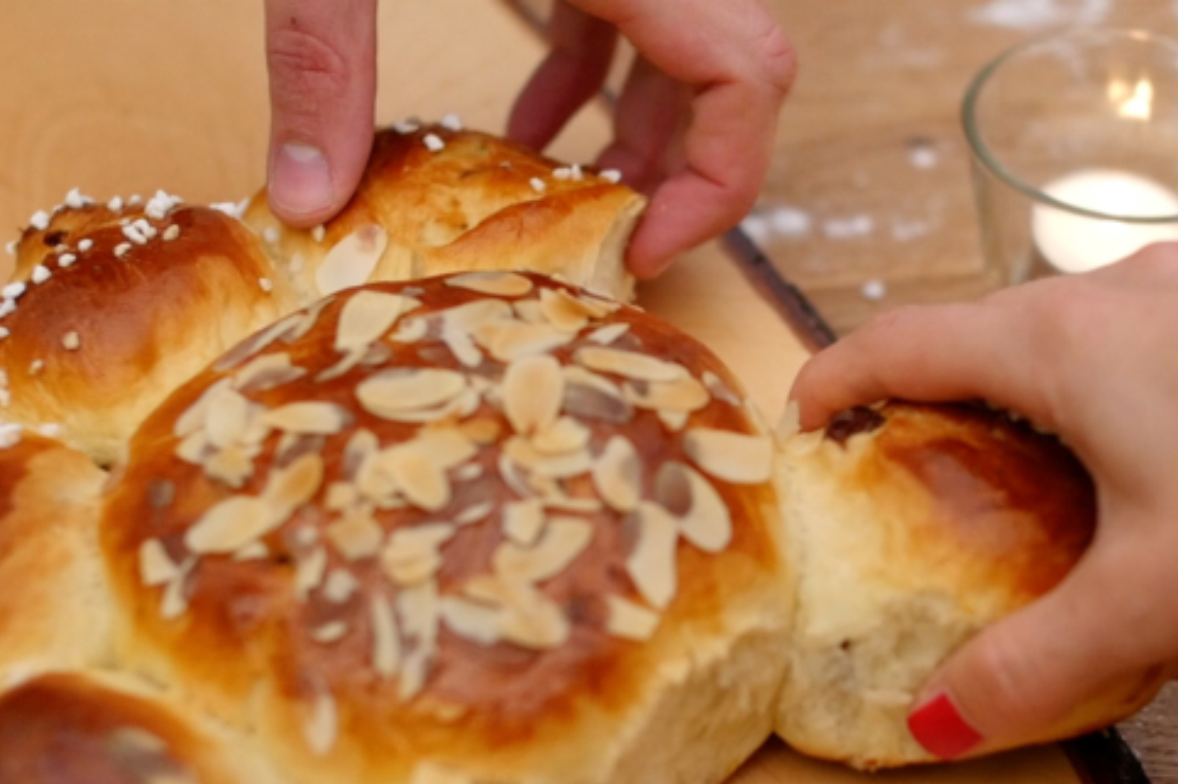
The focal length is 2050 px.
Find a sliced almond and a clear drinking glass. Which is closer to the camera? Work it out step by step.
Sliced almond: pixel (629, 365), depth ≈ 35.1 cm
Clear drinking glass: pixel (1118, 150), depth ≈ 56.5 cm
Comparison: 35.1 < 56.5
Closer: sliced almond
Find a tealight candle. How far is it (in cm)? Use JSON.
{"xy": [1096, 233], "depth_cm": 49.2}
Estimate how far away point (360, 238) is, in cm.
40.1
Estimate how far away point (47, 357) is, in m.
0.367
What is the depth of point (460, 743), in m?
0.316
